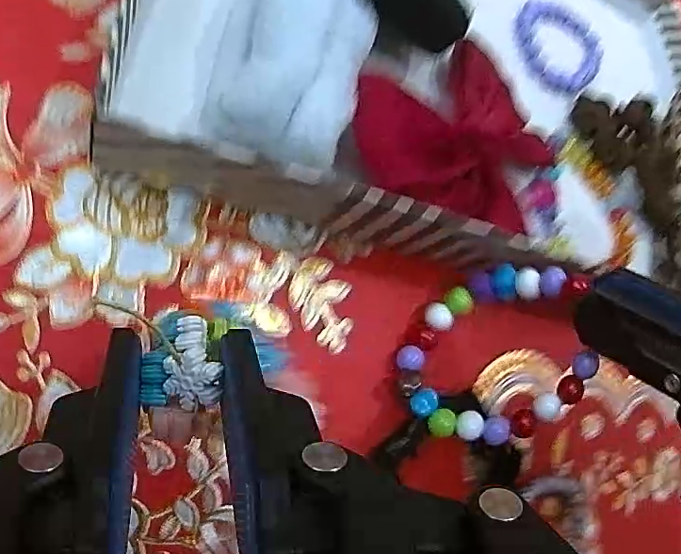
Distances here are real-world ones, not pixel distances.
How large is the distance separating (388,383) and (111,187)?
0.115 metres

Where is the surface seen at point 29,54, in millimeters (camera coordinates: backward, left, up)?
(-175, 108, 80)

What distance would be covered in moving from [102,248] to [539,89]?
22.5cm

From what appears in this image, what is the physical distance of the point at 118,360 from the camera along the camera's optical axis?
0.102 m

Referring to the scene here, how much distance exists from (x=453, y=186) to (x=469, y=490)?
0.362 feet

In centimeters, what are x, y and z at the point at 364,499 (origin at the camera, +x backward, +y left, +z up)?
(-7.7, -0.5, -3.1)

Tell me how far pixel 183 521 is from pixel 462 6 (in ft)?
0.689

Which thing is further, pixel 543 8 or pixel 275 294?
pixel 543 8

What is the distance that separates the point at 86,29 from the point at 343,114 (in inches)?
4.00

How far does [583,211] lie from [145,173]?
204 mm

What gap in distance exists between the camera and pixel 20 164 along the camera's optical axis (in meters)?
0.165

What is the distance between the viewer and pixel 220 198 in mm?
181

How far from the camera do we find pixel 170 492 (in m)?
0.162

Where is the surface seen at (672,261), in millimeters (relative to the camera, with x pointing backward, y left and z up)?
(-271, -178, 2)

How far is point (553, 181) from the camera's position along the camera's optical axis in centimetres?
25.8

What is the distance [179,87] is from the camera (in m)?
0.194

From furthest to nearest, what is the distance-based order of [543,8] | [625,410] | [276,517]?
[543,8], [625,410], [276,517]

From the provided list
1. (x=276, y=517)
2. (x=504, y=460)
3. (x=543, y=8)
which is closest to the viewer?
(x=276, y=517)

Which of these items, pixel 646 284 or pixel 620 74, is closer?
pixel 646 284

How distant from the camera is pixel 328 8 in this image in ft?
0.593

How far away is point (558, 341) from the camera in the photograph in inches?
9.42

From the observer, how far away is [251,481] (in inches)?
3.14

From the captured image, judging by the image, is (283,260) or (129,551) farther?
(283,260)
